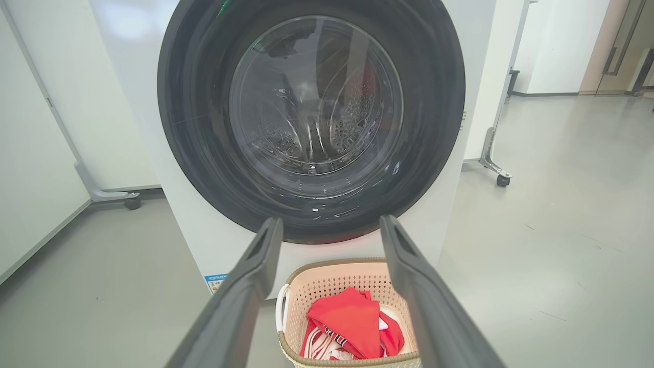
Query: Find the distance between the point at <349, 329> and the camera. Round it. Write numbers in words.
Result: seventeen inches
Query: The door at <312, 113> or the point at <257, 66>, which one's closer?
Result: the point at <257, 66>
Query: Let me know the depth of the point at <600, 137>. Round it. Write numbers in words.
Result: sixty-two inches
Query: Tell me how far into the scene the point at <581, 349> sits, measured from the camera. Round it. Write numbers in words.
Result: nineteen inches
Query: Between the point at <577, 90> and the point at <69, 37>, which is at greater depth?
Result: the point at <577, 90>
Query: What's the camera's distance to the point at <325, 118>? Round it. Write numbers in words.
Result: eighteen inches
